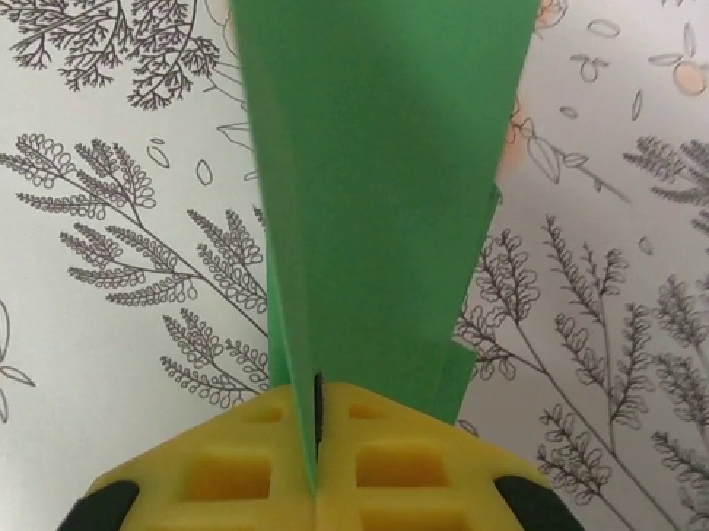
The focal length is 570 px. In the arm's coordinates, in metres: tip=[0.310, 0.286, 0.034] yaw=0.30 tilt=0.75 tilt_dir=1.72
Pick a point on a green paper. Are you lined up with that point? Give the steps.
Green paper: pixel (385, 3)
Spot straight below the gripper: (299, 406)
Gap right in the picture ≈ 0.021 m
Gap up in the picture ≈ 0.092 m
Picture right, in the arm's axes = (cos(yaw), sin(yaw)) = (cos(0.30), sin(0.30)) = (0.955, 0.296)
Picture up, in the arm's axes = (-sin(yaw), cos(yaw)) = (-0.296, 0.955)
Move = gap right × picture right + gap up × picture up = 0.021 × (0.955, 0.296) + 0.092 × (-0.296, 0.955) = (-0.007, 0.094) m
New position = tip + move = (0.310, 0.286) + (-0.007, 0.094) = (0.303, 0.380) m
Distance to move = √((-0.007)² + 0.094²) = 0.094 m
Lined up (within 0.02 m)? 0.094 ≥ 0.02, so no
